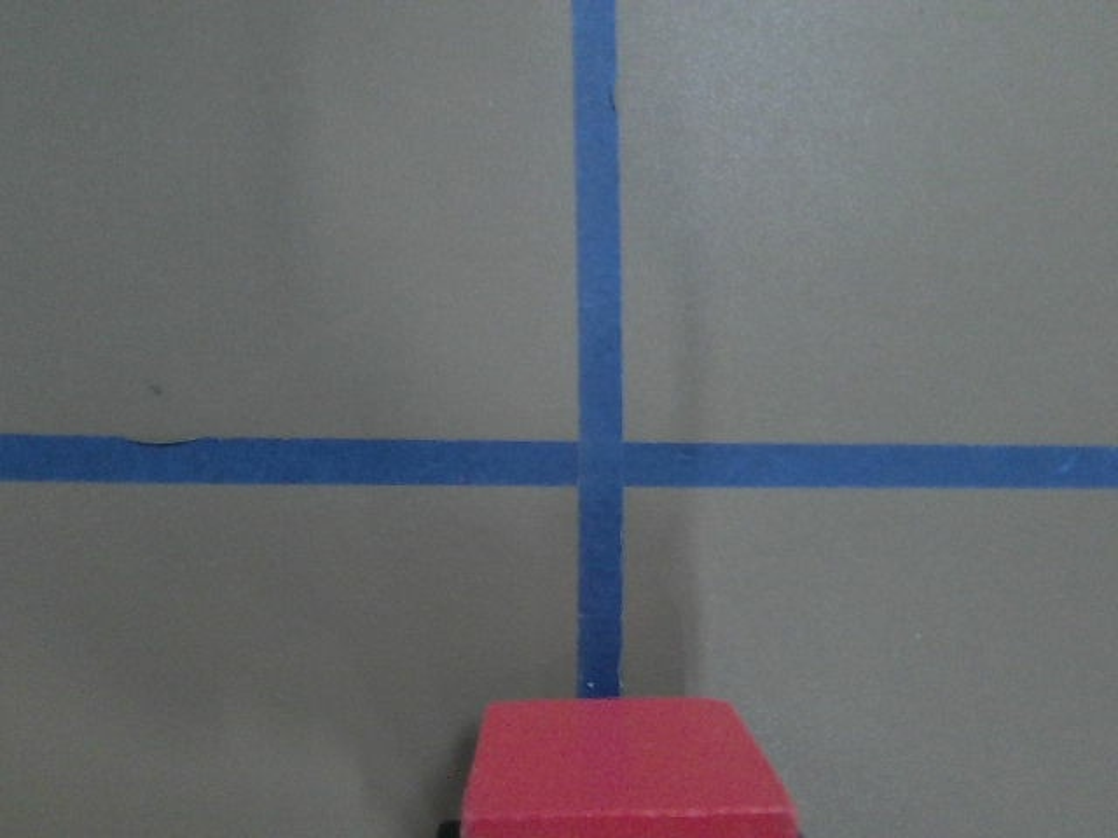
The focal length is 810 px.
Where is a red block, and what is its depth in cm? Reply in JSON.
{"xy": [587, 767], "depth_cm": 13.6}
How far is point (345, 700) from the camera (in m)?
0.18
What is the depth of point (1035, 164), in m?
0.19
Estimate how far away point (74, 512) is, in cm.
17.4
